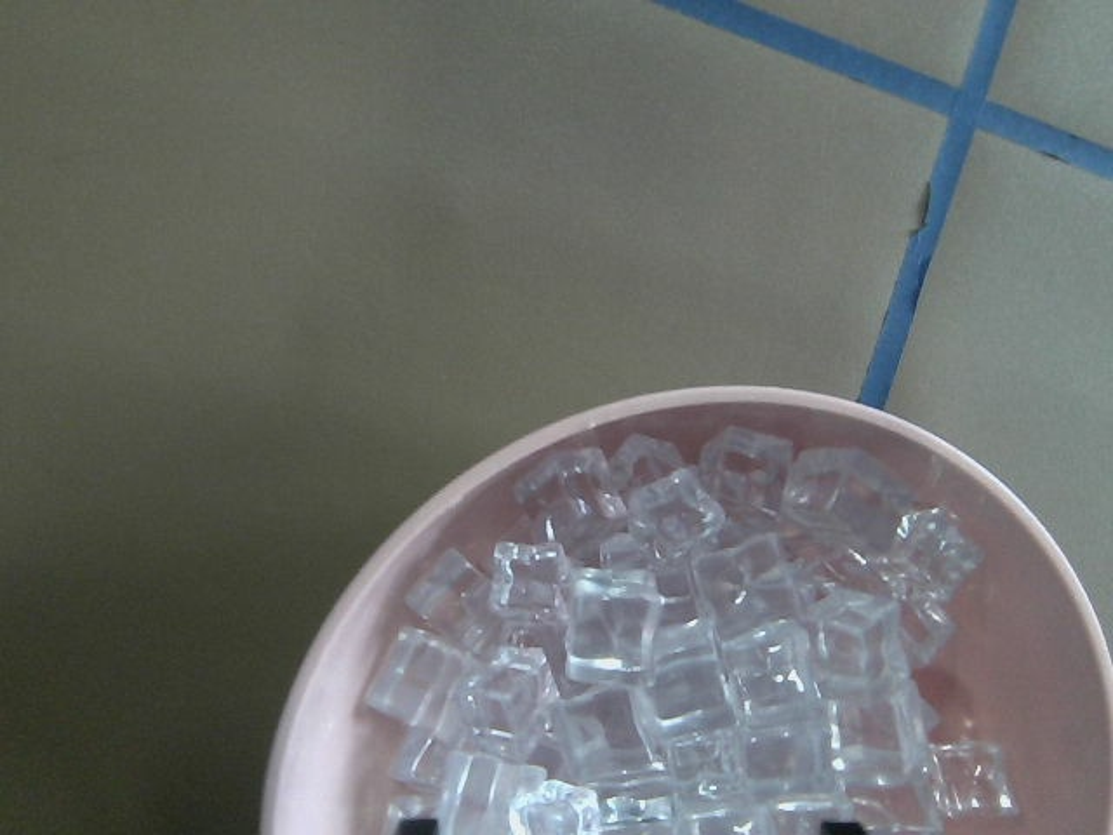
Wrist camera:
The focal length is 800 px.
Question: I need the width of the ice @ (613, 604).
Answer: roughly 23 mm

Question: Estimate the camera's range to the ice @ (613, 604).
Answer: roughly 208 mm

